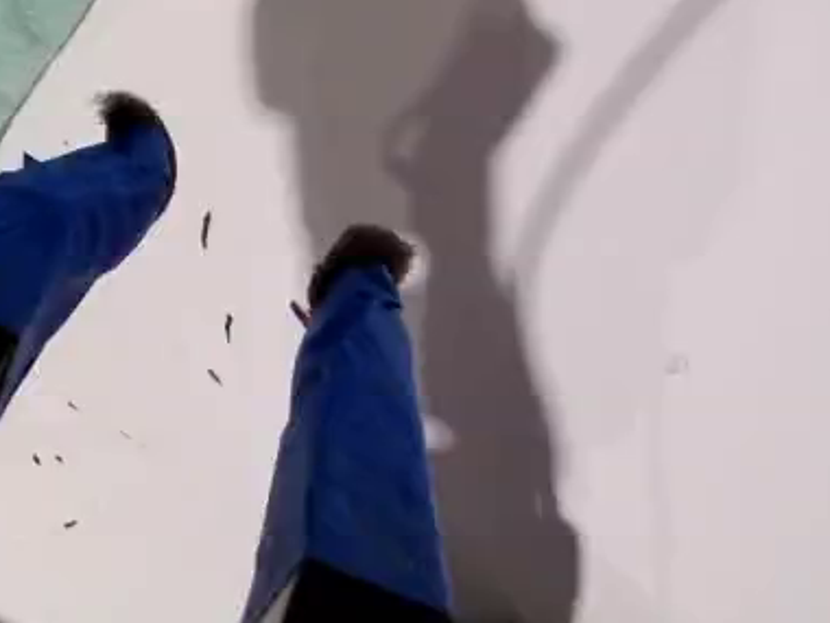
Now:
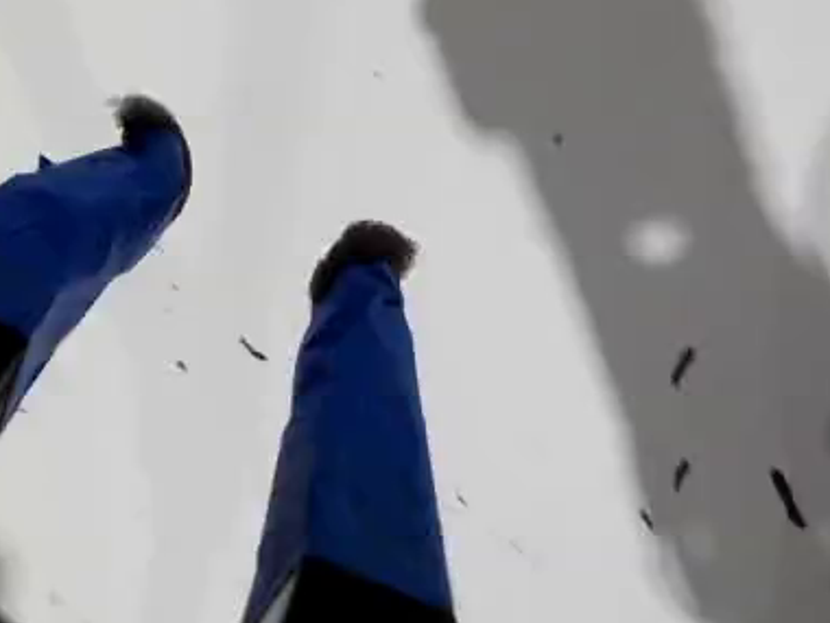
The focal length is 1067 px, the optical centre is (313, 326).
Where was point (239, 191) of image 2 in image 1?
out of view
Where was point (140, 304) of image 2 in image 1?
out of view
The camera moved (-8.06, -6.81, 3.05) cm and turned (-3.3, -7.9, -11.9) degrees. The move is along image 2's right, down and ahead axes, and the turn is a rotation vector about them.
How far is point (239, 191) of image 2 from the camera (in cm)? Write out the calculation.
Match in image 1: out of view, so can't triangulate
Depth ≈ 33.3 cm
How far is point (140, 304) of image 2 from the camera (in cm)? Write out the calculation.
Match in image 1: out of view, so can't triangulate
Depth ≈ 36.6 cm
